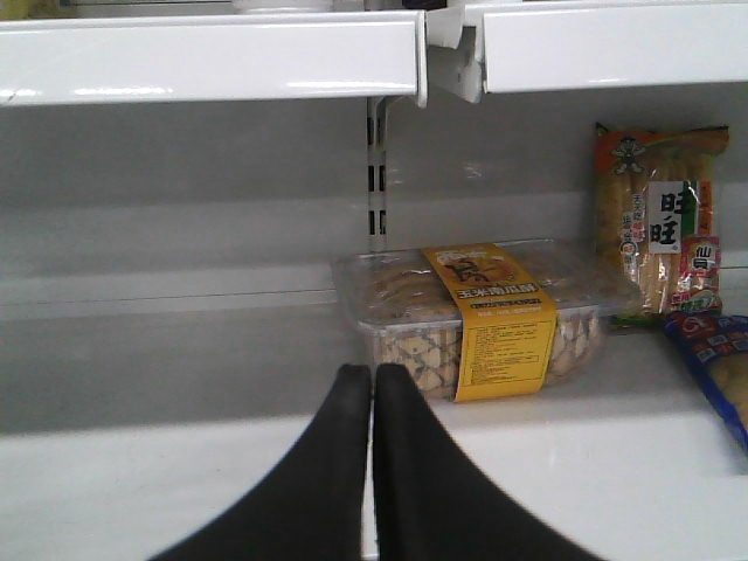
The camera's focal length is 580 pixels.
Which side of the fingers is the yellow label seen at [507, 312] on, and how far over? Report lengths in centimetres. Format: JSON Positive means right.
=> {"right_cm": 10.3}
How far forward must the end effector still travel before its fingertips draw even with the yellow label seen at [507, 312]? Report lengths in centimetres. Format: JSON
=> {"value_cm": 29.3}
